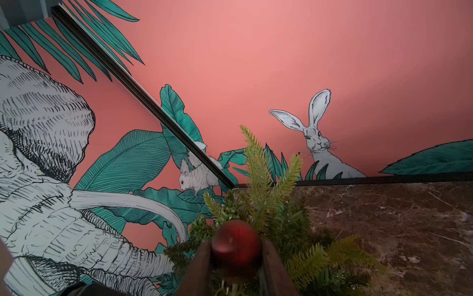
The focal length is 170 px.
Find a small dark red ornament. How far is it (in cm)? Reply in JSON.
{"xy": [237, 247], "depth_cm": 7.8}
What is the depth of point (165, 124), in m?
0.736
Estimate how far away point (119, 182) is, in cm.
60.3
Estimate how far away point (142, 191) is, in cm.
64.9
